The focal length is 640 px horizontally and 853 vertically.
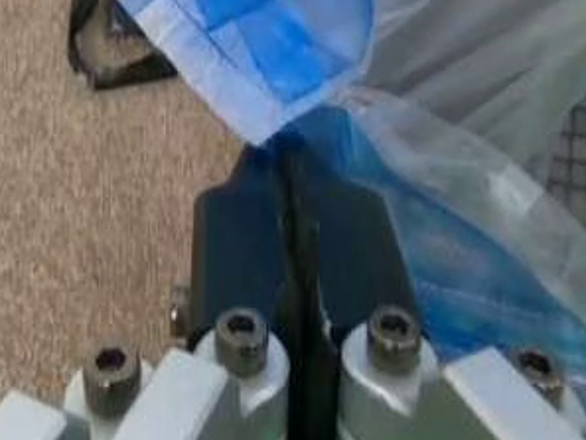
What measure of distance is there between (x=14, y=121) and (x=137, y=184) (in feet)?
0.22

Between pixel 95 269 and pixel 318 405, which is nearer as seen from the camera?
pixel 318 405

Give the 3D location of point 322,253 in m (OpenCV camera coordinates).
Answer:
(0.004, 0.004, 0.105)

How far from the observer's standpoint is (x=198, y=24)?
150mm

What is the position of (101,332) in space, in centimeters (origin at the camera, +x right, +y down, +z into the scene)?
(-8.9, 3.9, 29.2)

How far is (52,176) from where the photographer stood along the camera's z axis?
30.8cm

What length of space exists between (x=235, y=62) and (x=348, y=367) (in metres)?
0.07

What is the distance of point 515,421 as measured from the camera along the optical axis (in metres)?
0.07

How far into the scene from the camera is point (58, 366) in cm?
27.9

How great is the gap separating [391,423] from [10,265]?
0.24 meters

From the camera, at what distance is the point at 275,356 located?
0.09 m

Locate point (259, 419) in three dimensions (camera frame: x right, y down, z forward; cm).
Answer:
(-0.5, 2.0, 8.7)

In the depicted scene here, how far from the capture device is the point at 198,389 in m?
0.08

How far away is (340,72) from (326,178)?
1.12 inches

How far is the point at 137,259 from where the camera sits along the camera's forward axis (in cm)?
31.2

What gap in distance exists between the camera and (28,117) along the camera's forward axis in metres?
0.31

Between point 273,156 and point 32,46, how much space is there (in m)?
0.25

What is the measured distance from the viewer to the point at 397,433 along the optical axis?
0.287ft

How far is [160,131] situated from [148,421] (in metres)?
0.28
